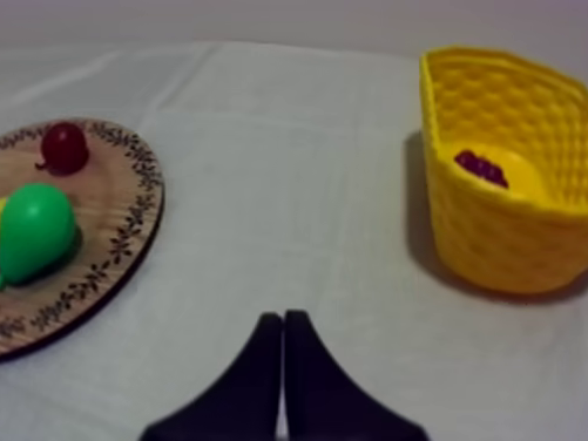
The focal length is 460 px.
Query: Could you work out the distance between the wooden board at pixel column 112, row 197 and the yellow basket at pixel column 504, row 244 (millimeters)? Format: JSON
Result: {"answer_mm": 316}
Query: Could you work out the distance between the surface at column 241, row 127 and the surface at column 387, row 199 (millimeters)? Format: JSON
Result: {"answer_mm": 172}
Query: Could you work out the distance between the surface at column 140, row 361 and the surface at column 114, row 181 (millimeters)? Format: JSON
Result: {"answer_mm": 185}
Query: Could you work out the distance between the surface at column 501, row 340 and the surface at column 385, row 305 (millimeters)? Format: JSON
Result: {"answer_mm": 89}
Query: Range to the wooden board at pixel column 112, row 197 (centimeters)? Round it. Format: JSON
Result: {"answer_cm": 38}
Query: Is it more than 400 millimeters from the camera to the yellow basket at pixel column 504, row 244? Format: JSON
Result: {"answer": false}
